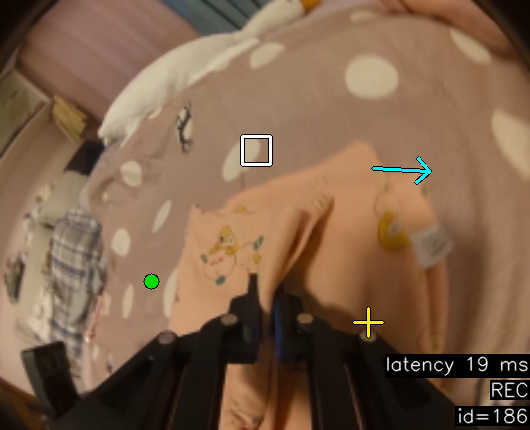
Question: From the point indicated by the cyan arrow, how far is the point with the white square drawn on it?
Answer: 19.4 centimetres.

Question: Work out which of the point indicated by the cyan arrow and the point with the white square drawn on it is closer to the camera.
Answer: The point indicated by the cyan arrow.

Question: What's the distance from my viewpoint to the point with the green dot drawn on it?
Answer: 27.8 centimetres.

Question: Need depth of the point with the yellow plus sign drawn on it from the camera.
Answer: 8.2 centimetres.

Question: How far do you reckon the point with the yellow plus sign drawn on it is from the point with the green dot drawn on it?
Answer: 30.3 centimetres.

